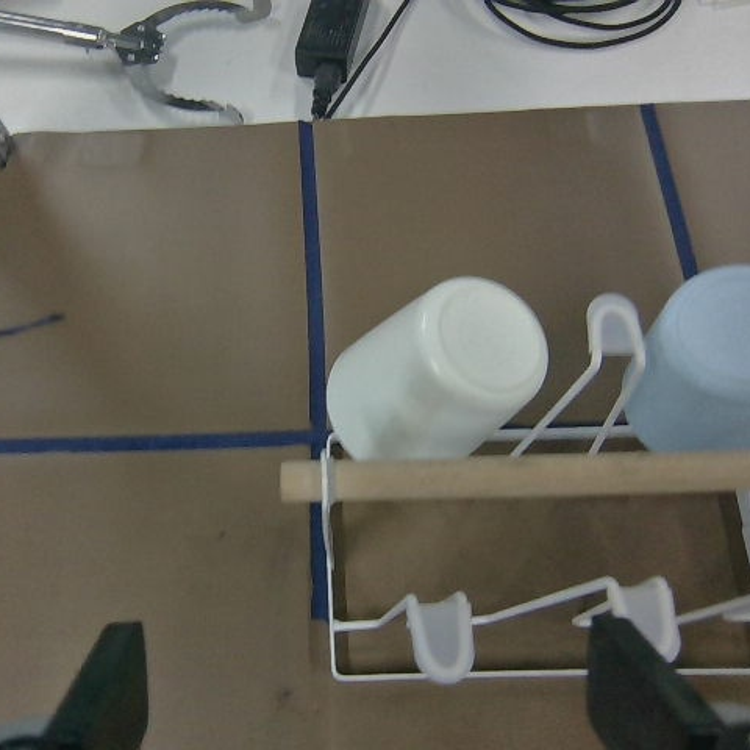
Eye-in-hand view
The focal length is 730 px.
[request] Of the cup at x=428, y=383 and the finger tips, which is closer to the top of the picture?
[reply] The cup at x=428, y=383
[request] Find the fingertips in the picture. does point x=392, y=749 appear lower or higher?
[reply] Lower
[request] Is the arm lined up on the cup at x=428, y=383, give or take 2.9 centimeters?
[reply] No
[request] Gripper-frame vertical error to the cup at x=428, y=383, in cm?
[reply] Up by 4.2 centimeters
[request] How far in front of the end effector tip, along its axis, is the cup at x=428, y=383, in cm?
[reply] 11.7 centimeters
